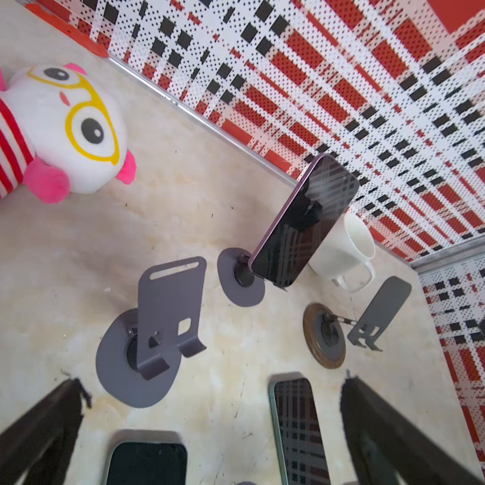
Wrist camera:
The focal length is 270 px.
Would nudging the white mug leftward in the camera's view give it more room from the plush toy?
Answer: No
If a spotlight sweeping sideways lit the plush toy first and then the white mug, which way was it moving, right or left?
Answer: Right
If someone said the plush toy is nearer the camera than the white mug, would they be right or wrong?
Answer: Right
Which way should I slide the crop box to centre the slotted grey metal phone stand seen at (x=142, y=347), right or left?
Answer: Left
